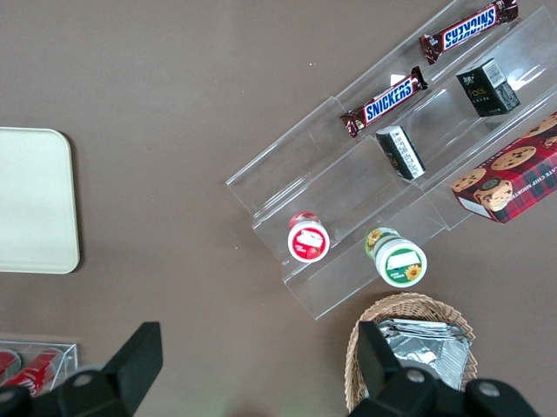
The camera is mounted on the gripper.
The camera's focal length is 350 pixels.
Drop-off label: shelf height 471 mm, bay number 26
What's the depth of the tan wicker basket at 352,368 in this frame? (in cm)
61.0
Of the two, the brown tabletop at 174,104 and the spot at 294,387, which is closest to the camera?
brown tabletop at 174,104
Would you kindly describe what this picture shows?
It shows a brownish surface seen from above, with snack bars, small boxes and tubs on a clear stand, a basket holding a silver packet, a pale green tray, red cans and dark gripper parts at the bottom.
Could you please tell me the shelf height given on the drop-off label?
471 mm
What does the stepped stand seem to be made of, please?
Clear plastic or acrylic
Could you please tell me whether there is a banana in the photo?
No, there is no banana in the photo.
